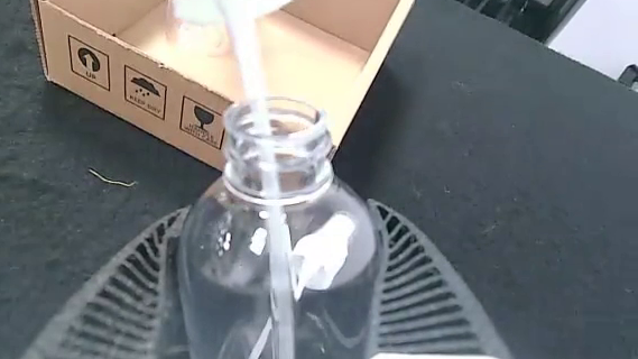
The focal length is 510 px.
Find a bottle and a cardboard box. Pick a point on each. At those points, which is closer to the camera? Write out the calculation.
Bottle: at (223, 263), depth ≈ 10.1 cm
Cardboard box: at (101, 15), depth ≈ 27.1 cm
Depths: 10.1 < 27.1
Closer: bottle
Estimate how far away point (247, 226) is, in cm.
10.0
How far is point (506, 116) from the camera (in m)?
0.318
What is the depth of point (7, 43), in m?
0.274
